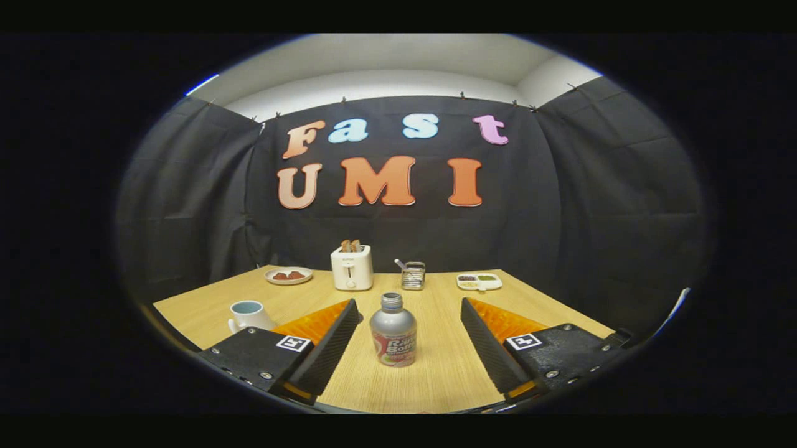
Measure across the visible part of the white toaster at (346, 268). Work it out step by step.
True size ≈ 15.5 cm
Endpoints: (331, 270), (372, 266)
Size in pixels = √((372 − 331)² + (270 − 266)²) = 41 px
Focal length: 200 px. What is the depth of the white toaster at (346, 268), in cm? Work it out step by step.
Depth = focal length × true size ÷ size in pixels = 200 × 15.5 ÷ 41 = 75.6 cm
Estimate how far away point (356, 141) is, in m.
0.956
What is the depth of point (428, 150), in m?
0.934
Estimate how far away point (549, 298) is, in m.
0.498
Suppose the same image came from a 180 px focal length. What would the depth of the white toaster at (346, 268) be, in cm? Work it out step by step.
Depth = focal length × true size ÷ size in pixels = 180 × 15.5 ÷ 41 = 68.0 cm
